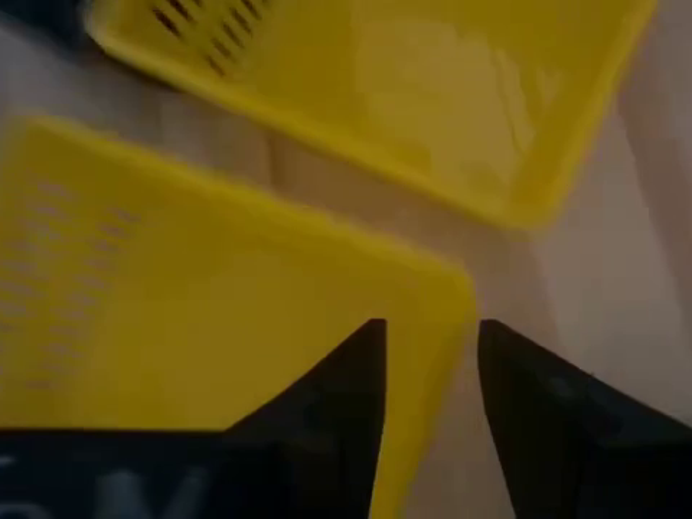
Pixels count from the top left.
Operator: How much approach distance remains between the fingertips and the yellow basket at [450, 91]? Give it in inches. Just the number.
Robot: 3.8
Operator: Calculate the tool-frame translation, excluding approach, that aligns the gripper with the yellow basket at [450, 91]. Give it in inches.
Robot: right 0.4 / up 2.2
